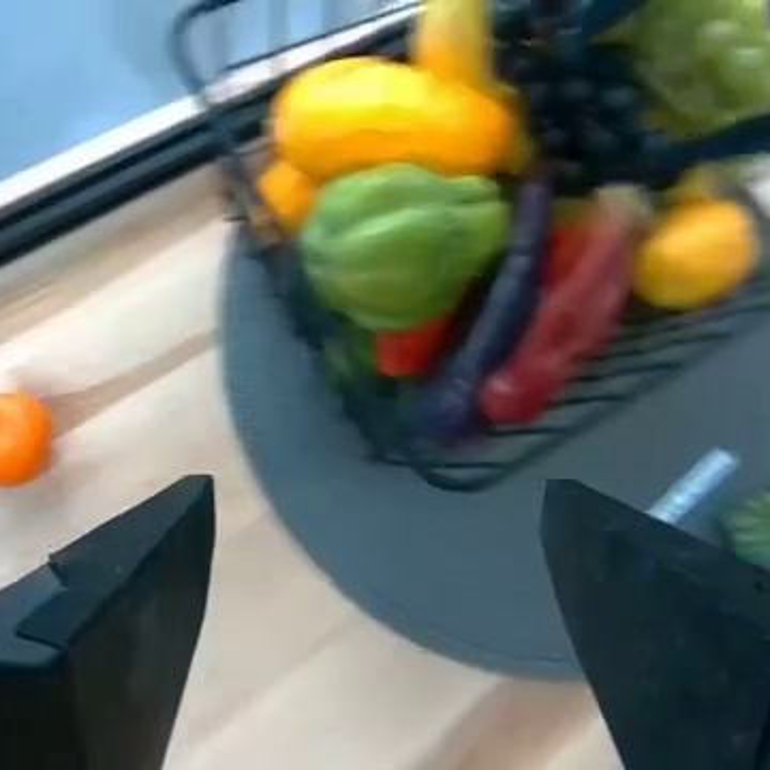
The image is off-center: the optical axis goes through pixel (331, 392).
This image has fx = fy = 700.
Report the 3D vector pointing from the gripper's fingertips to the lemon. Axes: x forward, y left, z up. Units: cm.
(22.8, -16.9, 8.9)
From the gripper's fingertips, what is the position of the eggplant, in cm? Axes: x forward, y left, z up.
(18.8, -5.9, 5.1)
